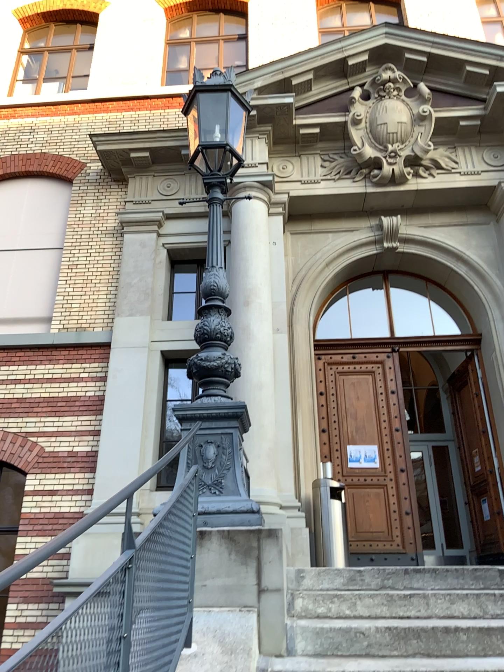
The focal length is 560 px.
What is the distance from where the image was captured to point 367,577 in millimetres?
3377

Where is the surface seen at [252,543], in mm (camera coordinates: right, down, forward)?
(6, 1150, 2994)

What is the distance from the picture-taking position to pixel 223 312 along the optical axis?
3.97 m

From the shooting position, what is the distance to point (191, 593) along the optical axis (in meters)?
2.42

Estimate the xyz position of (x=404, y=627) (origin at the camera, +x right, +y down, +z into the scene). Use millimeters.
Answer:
(747, 1454, 2719)

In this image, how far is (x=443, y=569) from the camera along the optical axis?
3334 mm

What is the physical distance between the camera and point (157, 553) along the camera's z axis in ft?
7.08

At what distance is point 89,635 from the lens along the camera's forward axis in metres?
1.47

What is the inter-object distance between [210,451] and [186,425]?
0.79 ft

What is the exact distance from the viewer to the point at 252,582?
285cm

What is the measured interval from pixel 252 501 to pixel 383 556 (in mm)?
1012

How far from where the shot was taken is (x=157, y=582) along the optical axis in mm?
2109

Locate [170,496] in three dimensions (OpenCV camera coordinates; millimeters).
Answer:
(-342, 712, 2377)

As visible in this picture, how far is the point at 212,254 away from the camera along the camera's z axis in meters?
4.22
